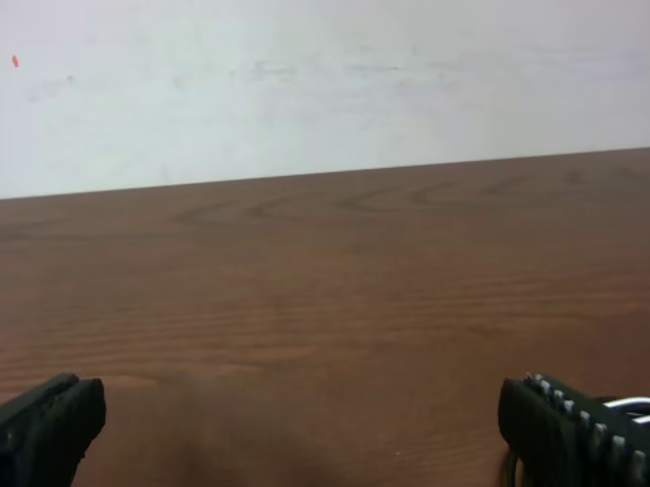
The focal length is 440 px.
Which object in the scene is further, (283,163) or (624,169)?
(624,169)

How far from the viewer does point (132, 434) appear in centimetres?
27.0

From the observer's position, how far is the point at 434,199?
562 millimetres

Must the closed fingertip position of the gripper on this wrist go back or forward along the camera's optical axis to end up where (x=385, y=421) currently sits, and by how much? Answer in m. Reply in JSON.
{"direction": "forward", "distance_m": 0.190}

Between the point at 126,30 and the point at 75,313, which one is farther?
the point at 126,30

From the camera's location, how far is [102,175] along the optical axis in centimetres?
56.4

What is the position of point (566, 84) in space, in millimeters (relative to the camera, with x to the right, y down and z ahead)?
(352, -232, 654)

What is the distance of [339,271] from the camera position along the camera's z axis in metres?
0.425

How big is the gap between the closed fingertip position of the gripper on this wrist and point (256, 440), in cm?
20.0

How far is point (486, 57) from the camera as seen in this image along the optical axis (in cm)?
60.5

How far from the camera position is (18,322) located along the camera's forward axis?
1.159 ft

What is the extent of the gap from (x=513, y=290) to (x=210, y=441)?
290mm

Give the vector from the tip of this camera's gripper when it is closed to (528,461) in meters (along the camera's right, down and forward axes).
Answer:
(0.045, 0.008, -0.009)

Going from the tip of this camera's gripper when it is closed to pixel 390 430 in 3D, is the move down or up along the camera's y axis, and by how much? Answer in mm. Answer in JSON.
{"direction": "down", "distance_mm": 85}

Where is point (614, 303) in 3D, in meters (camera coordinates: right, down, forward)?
(0.252, 0.053, 0.392)

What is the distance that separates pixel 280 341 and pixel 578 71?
0.599m

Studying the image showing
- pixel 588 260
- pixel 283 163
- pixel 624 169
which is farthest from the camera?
pixel 624 169

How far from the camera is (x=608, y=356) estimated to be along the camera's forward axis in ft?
1.111

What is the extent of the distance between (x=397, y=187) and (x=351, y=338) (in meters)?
0.297

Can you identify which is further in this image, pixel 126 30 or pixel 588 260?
pixel 126 30

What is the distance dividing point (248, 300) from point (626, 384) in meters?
0.292

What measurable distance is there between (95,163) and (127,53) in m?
0.146

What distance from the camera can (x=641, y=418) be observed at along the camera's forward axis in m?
0.272

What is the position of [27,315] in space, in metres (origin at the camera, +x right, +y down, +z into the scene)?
(-0.254, 0.062, 0.362)

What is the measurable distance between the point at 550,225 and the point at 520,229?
0.040 m

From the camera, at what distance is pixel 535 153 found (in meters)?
0.702

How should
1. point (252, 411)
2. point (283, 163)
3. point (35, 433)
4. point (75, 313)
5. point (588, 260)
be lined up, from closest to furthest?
point (35, 433) → point (252, 411) → point (75, 313) → point (588, 260) → point (283, 163)
